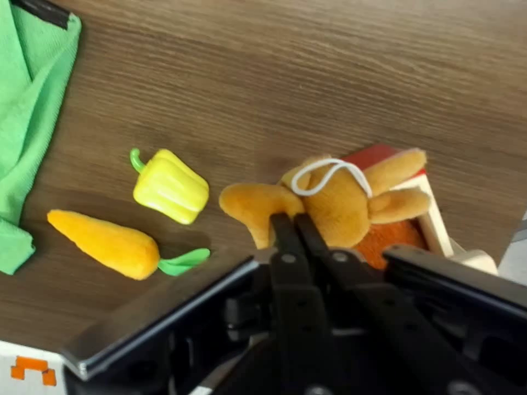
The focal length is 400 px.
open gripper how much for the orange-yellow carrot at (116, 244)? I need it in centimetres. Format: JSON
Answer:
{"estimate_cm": 3.5}
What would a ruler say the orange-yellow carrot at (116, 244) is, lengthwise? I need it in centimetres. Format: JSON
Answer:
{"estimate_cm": 11.2}
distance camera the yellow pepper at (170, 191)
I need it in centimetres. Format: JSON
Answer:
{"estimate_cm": 33.6}
